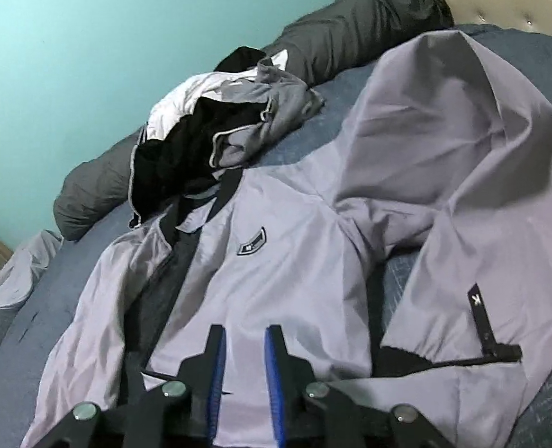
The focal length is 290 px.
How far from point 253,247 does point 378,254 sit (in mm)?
150

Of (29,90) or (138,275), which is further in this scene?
(29,90)

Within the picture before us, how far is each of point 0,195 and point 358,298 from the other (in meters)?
2.060

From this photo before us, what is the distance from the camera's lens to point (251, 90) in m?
0.698

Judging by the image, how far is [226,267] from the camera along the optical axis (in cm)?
32.4

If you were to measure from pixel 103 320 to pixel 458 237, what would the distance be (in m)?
0.397

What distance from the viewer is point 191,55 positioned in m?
1.010

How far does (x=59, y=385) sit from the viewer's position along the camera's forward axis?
26.7 centimetres

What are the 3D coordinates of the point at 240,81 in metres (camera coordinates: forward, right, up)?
(0.778, -0.092, 0.422)

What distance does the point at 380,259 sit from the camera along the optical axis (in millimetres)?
227

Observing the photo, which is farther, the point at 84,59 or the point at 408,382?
the point at 84,59

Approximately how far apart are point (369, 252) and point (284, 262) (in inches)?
2.98

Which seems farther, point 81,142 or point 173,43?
point 81,142

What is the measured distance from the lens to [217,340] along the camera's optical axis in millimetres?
105

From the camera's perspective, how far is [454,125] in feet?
0.555

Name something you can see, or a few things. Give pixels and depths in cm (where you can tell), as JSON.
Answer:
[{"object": "turquoise wall", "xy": [56, 30]}, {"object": "chest badge", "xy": [251, 243], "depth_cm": 33.7}, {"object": "dark cuff", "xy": [497, 352]}, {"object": "long dark bolster", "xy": [364, 21]}]

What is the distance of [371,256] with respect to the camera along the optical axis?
220 mm

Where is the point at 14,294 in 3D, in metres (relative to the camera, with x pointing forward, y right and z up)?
(0.861, -1.139, -0.273)
